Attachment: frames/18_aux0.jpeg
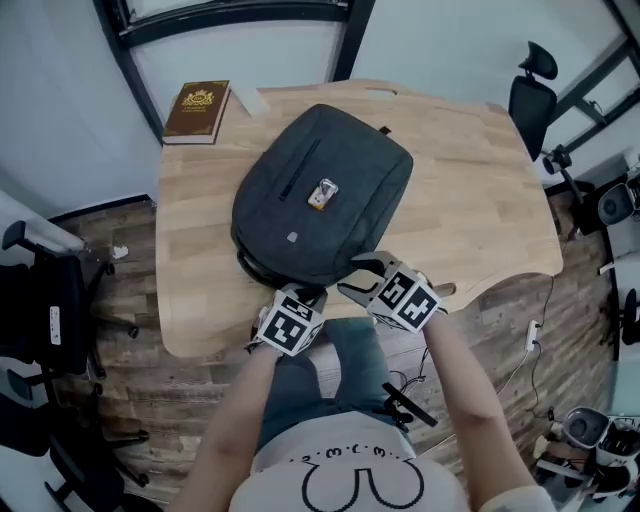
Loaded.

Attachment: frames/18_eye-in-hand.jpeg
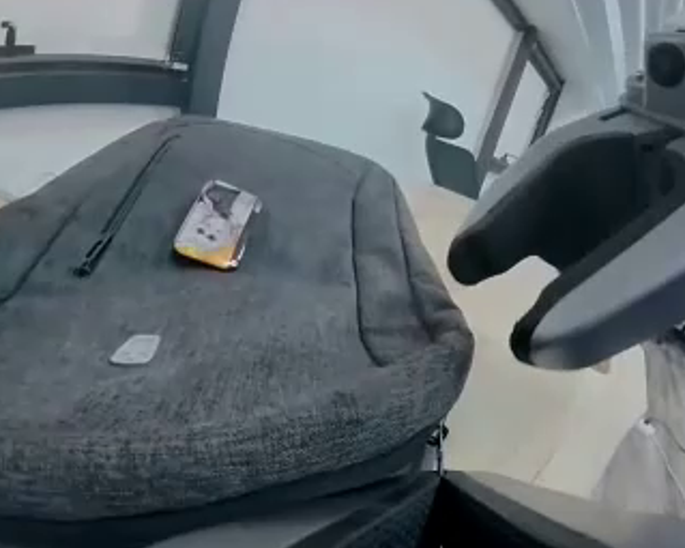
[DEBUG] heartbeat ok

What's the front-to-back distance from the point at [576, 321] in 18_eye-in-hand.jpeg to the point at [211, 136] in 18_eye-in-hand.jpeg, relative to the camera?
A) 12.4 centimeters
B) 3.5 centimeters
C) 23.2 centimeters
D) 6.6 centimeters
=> C)
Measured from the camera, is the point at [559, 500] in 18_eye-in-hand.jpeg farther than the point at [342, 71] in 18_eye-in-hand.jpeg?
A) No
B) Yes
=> A)
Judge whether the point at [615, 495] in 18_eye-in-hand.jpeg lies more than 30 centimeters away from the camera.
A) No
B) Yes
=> B)
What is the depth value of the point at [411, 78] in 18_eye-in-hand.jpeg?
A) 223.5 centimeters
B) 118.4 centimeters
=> B)
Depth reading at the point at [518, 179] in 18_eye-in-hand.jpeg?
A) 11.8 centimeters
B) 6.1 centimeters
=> A)
